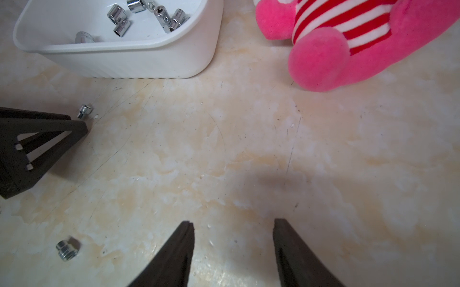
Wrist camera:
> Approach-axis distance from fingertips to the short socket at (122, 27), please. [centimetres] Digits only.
23.3
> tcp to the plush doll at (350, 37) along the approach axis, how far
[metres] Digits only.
0.083
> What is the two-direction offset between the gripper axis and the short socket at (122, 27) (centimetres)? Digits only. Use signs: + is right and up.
-17.2, 12.4
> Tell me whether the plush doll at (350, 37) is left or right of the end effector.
right
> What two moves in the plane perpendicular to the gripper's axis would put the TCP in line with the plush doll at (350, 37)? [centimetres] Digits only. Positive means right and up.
9.2, 10.0
